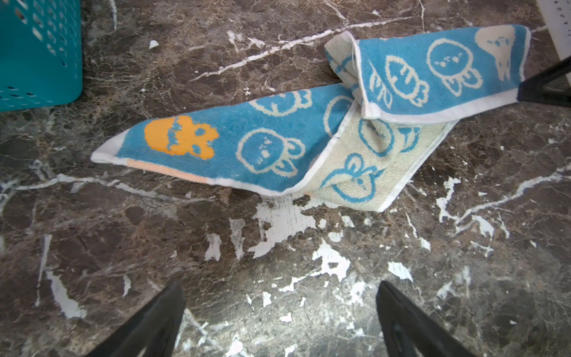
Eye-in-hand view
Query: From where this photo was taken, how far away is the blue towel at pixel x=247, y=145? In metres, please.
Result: 0.186 metres.
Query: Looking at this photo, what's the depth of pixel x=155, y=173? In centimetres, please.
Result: 19.6 centimetres.
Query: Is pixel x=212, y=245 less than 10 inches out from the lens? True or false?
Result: True.
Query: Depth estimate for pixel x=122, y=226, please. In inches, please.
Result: 7.3 inches.
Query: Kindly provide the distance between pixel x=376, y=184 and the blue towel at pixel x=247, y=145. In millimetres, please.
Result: 134 millimetres.
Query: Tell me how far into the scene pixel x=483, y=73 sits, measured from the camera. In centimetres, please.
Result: 22.3 centimetres.
